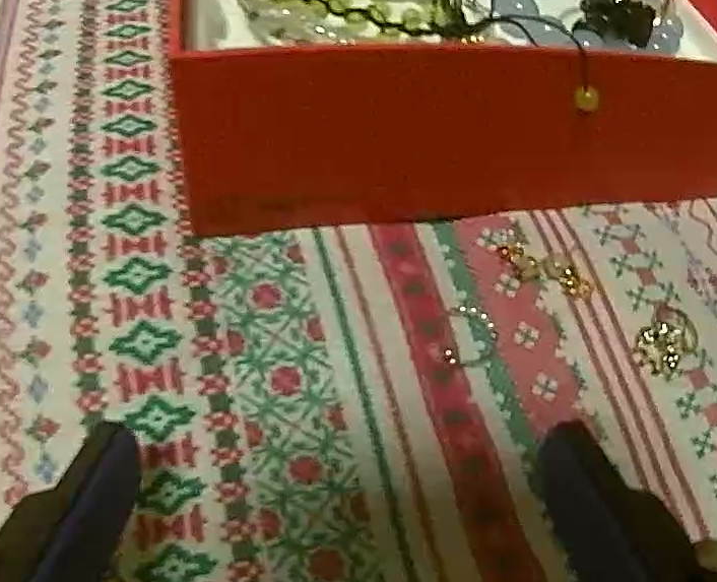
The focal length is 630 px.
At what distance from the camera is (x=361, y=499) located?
128 mm

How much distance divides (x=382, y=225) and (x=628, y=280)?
0.072 m

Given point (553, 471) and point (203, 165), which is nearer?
point (553, 471)

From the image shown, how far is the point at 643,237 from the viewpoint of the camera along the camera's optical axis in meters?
0.176

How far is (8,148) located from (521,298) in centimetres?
15.5

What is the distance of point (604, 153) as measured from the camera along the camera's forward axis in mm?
161

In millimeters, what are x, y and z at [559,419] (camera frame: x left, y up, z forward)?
(-49, -32, 147)

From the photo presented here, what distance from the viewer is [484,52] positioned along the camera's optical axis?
0.124 meters

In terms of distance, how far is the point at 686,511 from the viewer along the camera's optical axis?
0.132m

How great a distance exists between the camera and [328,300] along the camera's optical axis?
15.3 cm

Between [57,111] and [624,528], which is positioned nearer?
[624,528]

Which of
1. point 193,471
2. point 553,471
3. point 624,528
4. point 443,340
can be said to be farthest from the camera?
point 443,340

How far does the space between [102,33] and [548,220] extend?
0.539 feet

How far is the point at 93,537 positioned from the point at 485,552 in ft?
0.265

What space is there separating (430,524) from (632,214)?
0.115 meters

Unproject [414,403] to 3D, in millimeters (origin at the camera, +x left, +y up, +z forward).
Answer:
(-13, -26, 143)

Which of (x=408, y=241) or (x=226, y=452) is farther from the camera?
(x=408, y=241)

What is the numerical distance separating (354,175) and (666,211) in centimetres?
10.9

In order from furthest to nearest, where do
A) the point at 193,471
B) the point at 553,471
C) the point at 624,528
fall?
the point at 193,471, the point at 553,471, the point at 624,528

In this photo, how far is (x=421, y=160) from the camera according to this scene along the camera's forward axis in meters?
0.150

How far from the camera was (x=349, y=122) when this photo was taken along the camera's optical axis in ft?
0.443

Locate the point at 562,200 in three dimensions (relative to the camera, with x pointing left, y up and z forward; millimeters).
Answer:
(-60, 26, 177)

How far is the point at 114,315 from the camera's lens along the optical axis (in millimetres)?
141
